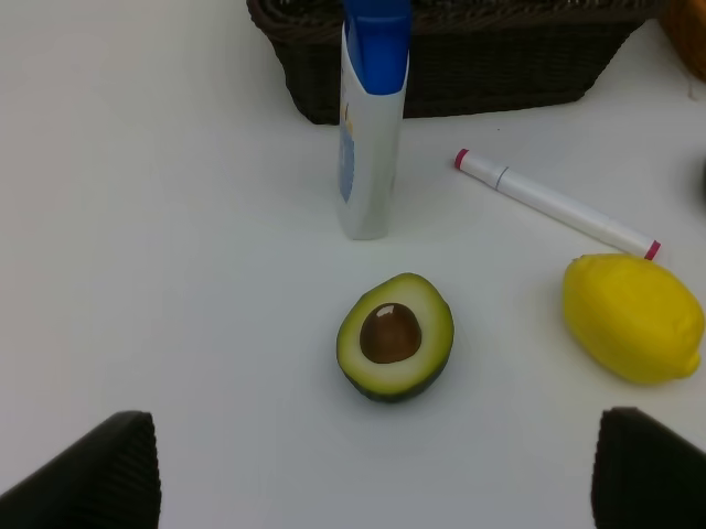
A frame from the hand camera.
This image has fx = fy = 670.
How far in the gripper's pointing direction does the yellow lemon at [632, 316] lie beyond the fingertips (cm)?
23.3 centimeters
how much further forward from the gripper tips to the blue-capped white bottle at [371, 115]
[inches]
10.8 inches
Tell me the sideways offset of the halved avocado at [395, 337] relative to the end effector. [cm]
Right: 1.9 centimeters
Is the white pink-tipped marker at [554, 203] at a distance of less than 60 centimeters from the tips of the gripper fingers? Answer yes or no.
Yes
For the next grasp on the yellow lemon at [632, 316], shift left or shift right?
Right
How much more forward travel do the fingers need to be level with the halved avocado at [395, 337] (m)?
0.231 meters
